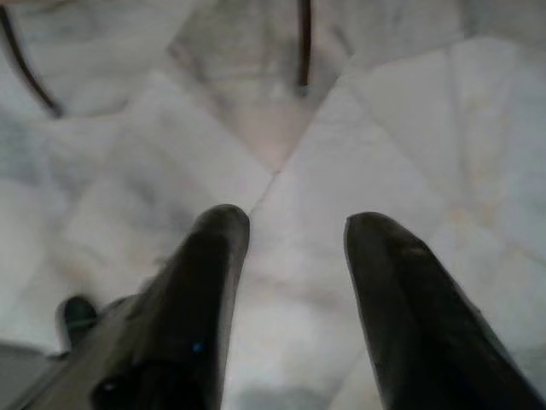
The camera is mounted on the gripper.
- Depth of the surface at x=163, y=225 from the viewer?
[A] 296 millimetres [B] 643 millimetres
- B
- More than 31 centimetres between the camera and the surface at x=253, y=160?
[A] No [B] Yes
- B
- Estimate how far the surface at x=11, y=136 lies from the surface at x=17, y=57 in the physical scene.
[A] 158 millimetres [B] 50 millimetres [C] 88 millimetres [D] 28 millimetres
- A
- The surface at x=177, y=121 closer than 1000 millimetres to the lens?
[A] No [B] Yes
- B
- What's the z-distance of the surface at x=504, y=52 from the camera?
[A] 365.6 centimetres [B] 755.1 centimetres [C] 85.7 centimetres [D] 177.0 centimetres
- C
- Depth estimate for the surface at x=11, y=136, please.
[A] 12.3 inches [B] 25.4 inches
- B
